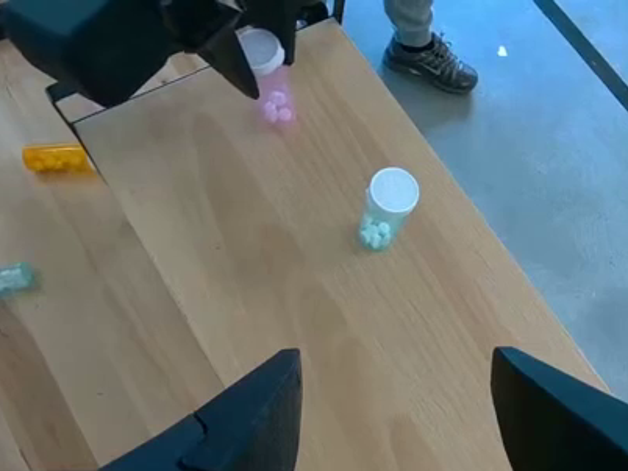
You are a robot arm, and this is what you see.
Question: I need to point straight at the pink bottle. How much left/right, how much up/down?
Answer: Left by 7.0 cm; up by 8.2 cm.

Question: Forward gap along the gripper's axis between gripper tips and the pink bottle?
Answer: Approximately 24.3 cm.

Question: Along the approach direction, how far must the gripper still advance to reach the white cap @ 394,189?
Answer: Approximately 17.0 cm.

